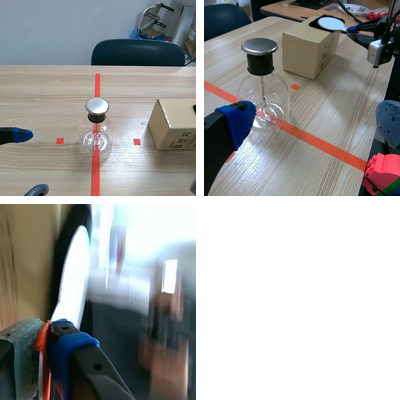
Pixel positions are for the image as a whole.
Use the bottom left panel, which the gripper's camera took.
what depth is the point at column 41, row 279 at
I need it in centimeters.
Estimated at 14.5 cm.
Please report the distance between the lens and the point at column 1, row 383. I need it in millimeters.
Roughly 87 mm.
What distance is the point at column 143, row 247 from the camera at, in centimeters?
Around 276.4 cm.
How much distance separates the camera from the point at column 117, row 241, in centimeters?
275.5 cm.
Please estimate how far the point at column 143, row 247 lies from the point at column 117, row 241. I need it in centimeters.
My estimate is 23.2 cm.
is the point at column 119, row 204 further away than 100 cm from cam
Yes.
